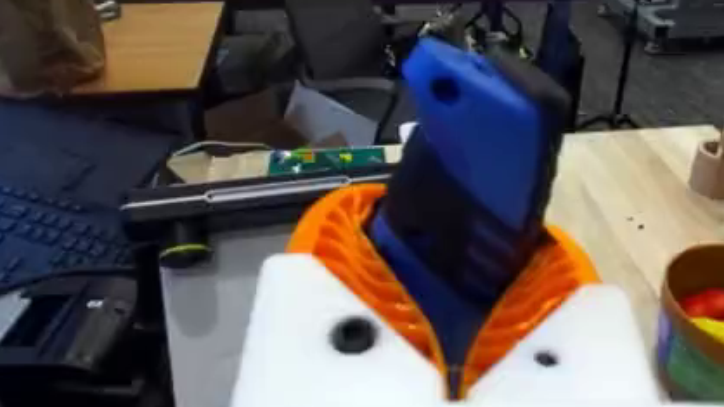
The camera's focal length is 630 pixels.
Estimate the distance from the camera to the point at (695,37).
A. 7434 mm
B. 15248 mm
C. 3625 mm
C
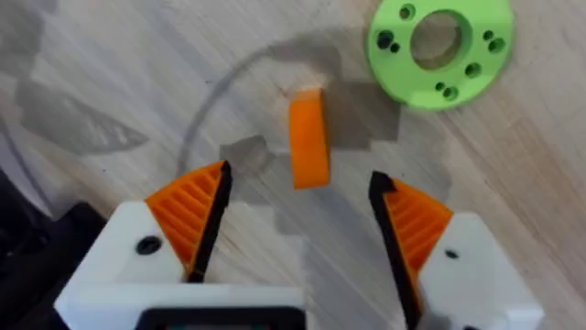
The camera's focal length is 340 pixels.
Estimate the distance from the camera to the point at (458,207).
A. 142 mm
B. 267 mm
B
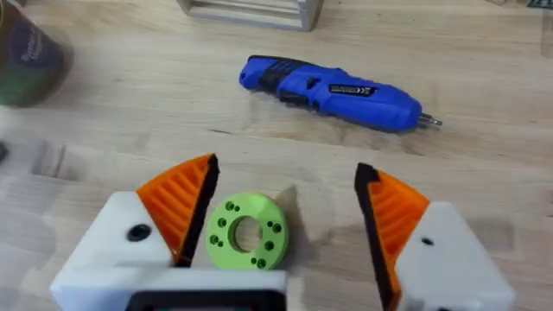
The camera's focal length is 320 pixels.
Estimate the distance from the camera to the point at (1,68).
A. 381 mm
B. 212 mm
A
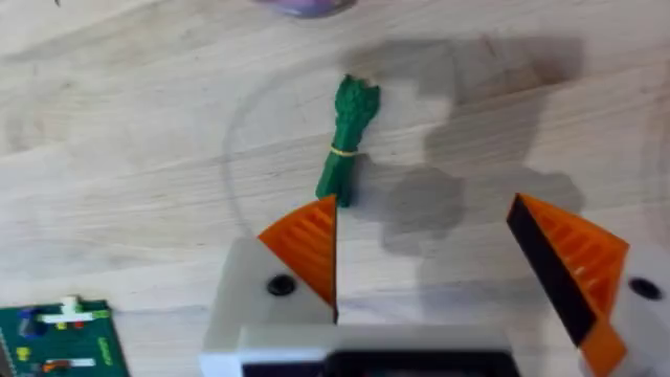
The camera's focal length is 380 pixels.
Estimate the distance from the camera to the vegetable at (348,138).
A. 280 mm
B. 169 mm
A
